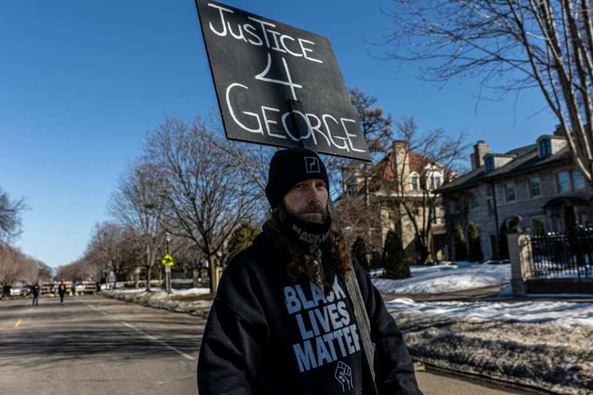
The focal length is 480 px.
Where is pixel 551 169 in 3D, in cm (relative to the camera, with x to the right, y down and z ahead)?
(1858, -206, 3512)

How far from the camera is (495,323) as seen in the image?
29.3ft

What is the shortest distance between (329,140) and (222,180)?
75.4 feet

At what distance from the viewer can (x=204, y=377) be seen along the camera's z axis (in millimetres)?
1917

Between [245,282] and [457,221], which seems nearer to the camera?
[245,282]

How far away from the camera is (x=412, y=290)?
74.0 ft

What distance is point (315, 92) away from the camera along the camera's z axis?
3.89 m

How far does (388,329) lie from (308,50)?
2459 mm

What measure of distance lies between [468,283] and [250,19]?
20.8 metres

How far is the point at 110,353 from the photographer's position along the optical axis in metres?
10.4

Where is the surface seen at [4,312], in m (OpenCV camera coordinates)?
(-16.85, 6.64, 27.88)

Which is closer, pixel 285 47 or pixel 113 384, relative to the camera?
pixel 285 47

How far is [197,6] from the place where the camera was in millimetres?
3438

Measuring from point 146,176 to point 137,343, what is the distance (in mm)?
20304

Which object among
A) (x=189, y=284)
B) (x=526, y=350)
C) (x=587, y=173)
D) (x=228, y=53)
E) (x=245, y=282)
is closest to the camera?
(x=245, y=282)

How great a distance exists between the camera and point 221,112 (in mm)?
3074

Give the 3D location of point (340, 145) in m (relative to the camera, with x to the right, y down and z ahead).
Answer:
(0.34, -0.41, 3.79)

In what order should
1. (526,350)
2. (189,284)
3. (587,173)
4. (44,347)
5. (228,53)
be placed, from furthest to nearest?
(189,284)
(44,347)
(587,173)
(526,350)
(228,53)

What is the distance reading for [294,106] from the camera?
3.57 m

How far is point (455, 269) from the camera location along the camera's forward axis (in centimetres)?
2794

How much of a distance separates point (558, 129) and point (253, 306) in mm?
41921

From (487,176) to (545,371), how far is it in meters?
36.0

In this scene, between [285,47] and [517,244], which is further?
[517,244]
